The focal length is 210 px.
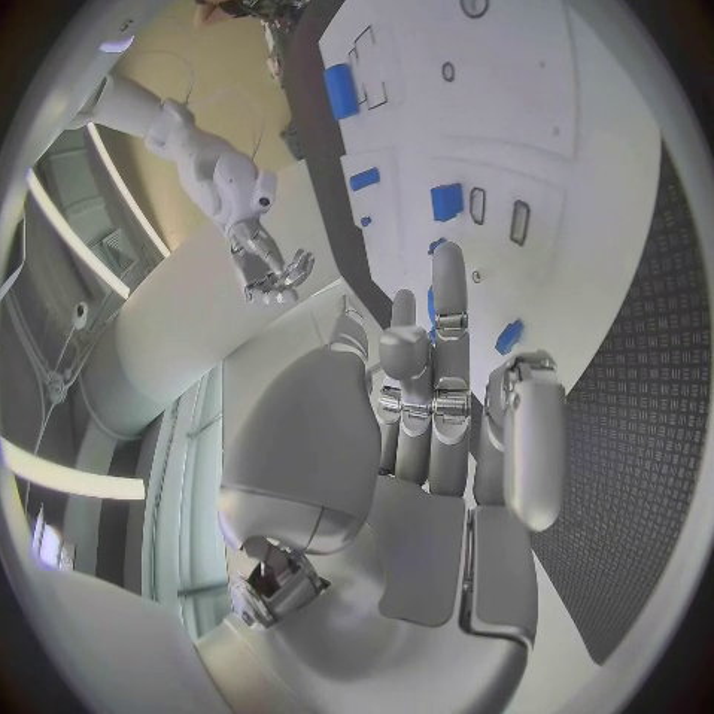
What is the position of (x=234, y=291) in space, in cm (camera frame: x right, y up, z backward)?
(-87.0, 37.4, -126.8)

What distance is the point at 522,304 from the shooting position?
12.6 cm

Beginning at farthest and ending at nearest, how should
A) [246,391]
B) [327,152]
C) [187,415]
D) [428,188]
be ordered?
[187,415]
[246,391]
[327,152]
[428,188]

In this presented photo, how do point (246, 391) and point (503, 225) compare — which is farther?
point (246, 391)

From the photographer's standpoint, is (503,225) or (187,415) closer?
(503,225)

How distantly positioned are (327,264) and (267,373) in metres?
0.776

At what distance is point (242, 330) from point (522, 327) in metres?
1.741

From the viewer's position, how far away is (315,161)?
43.6cm

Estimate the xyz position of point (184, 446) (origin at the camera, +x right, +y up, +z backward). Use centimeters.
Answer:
(-202.4, -83.3, -178.2)

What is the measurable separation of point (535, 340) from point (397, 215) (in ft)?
0.640

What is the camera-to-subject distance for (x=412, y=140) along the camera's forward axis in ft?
0.485

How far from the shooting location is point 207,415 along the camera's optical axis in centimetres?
200.4

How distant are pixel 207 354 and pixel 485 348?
179.1 cm

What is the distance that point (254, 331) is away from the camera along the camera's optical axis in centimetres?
161.5

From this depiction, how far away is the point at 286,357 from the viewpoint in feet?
4.759

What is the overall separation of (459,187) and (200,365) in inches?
73.65

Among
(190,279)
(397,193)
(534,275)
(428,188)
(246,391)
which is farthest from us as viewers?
(246,391)

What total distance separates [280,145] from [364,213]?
2820mm

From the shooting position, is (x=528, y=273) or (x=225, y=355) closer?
(x=528, y=273)

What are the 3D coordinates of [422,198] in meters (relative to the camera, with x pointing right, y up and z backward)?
(0.068, 0.132, -0.181)

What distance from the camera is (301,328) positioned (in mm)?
1567

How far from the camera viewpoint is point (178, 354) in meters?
1.190

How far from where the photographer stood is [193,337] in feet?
3.971
